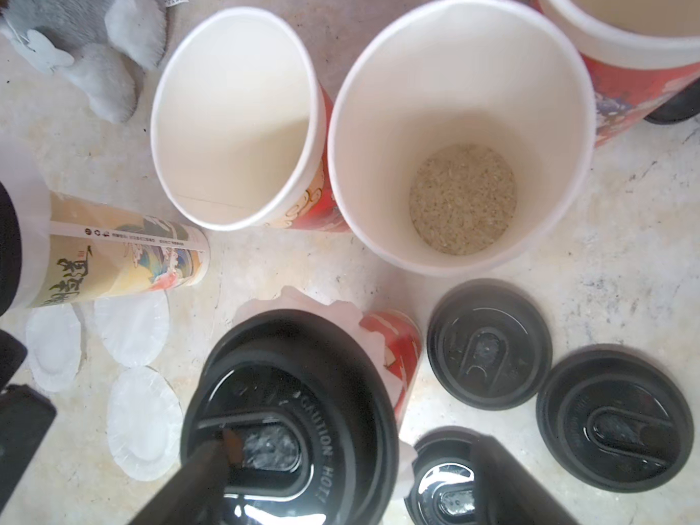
**Question:** I want a half-size crop that excludes the black lid at pixel <612, 410>. Which half do I discard, right or left?
**Answer:** Right

**Question:** If the husky plush at pixel <71, 20> and the black lid at pixel <612, 410> were both pushed rightward across the camera's view, which of the black lid at pixel <612, 410> or the husky plush at pixel <71, 20> would be in the lead?
**Answer:** The black lid

**Question:** The gripper is over the husky plush at pixel <71, 20> and must go to the cup at pixel <241, 112>. Which way across the image should it move, left or right?
**Answer:** Right

**Question:** If this photo were rotated 180 degrees, which would then sit nearer the bottom edge, the cup at pixel <241, 112> or the husky plush at pixel <71, 20>?
**Answer:** The husky plush

**Question:** Does moving the cup at pixel <241, 112> to the image centre require increasing its x-coordinate?
**Answer:** Yes

